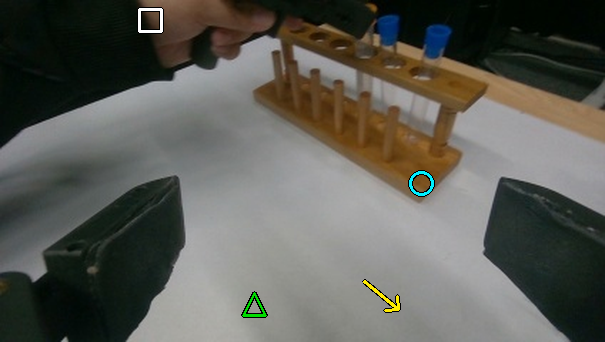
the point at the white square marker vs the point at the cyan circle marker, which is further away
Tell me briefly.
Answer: It would be the point at the cyan circle marker.
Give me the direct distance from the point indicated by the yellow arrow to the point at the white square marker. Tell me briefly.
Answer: approx 26.8 cm
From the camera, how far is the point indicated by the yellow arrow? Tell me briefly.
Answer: The camera is 20.7 cm from the point indicated by the yellow arrow.
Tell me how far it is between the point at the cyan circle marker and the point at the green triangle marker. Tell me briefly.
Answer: Estimated: 16.5 cm.
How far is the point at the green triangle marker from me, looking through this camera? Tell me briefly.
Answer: About 21.6 cm.
